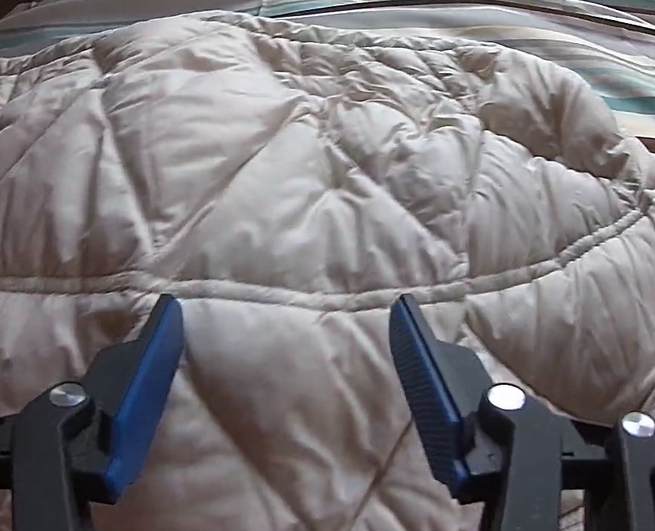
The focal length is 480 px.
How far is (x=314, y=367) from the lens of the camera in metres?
0.133

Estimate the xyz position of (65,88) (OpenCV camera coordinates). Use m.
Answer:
(-0.122, -0.080, 0.187)

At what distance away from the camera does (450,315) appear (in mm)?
156

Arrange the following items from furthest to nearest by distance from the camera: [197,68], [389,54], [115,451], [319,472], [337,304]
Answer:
[389,54], [197,68], [337,304], [319,472], [115,451]

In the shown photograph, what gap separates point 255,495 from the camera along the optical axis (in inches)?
4.50

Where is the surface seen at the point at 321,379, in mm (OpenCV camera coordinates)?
(-1, 32, 131)

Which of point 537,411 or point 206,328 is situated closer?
point 537,411

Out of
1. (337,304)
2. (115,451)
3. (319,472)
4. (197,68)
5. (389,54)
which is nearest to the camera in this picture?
(115,451)

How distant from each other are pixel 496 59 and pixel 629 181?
12.8cm

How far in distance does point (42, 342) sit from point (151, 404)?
0.065 meters

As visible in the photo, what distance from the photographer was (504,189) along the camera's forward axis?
187 mm

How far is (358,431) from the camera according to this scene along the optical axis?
0.410ft

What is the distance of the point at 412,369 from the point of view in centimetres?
10.3

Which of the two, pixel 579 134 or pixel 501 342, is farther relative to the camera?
pixel 579 134

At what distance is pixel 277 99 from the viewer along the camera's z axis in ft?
0.662

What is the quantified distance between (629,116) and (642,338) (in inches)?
9.90

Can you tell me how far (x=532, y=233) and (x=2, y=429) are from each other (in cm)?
18.1

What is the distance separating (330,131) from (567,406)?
5.83 inches

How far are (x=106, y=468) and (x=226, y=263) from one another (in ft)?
0.306

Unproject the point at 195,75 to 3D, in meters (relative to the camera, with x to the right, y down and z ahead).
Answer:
(-0.059, -0.084, 0.196)

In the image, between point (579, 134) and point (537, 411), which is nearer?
point (537, 411)

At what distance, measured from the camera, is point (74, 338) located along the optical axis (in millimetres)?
130

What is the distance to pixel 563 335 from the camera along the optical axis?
0.148 metres
